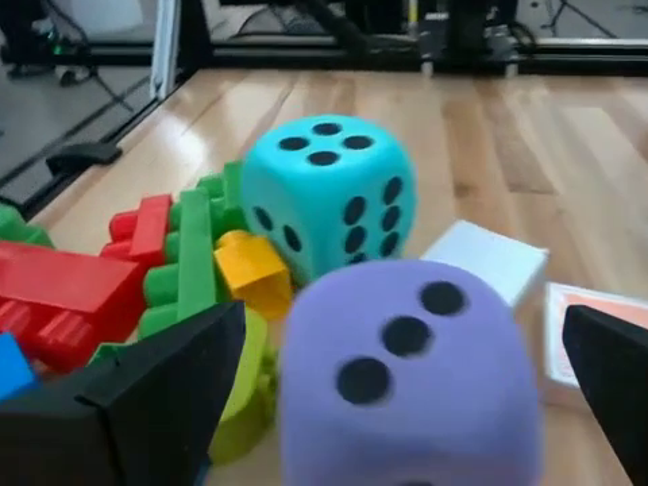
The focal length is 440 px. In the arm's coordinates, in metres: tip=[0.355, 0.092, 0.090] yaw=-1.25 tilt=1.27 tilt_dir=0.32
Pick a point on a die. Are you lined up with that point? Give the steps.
Die: pixel (398, 365)
Going straight down, the gripper lands at: (402, 383)
Offset right in the picture ≈ 0.000 m
Offset up in the picture ≈ 0.005 m
Picture right, in the arm's axes = (cos(yaw), sin(yaw)) = (cos(-1.25), sin(-1.25)) = (0.315, -0.949)
Picture up, in the arm's axes = (-sin(yaw), cos(yaw)) = (0.949, 0.315)
Move = offset right · picture right + offset up · picture up = 0.000 · (0.315, -0.949) + 0.005 · (0.949, 0.315) = (0.005, 0.002) m
New position = tip + move = (0.355, 0.092) + (0.005, 0.002) = (0.360, 0.094) m
Distance to move = √(0.005² + 0.002²) = 0.005 m
Lined up (within 0.02 m)? 0.005 < 0.02, so yes
